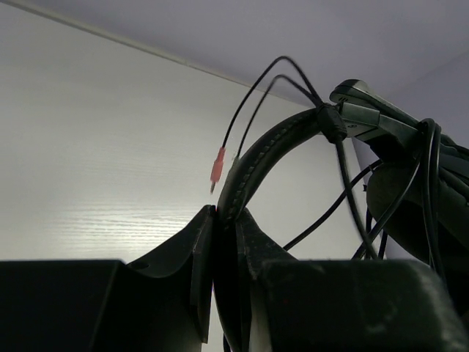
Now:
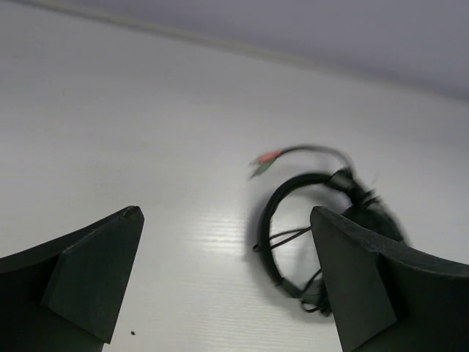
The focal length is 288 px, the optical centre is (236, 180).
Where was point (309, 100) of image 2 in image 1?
[187, 82]
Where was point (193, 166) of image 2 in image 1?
[78, 138]
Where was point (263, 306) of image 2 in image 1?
hidden
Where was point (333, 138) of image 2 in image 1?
[208, 116]
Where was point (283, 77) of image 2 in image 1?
[163, 58]
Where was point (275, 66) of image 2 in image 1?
[156, 47]
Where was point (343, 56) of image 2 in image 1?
[215, 46]
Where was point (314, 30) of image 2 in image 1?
[190, 19]
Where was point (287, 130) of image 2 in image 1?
[168, 108]
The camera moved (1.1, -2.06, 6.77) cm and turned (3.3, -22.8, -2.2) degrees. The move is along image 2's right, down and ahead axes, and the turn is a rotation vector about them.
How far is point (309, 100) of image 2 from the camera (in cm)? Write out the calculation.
In image 1: (187, 82)
Lens distortion: small
Corrected for the turn = (187, 82) rotated by (-3.3, 22.8, 2.2) degrees = (307, 99)
Disparity in x = 307 - 309 = -2 px, too small to triangulate
Depth by eye ≈ 49.6 cm
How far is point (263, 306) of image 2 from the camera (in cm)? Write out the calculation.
In image 1: hidden, so can't triangulate
Depth by eye ≈ 34.2 cm
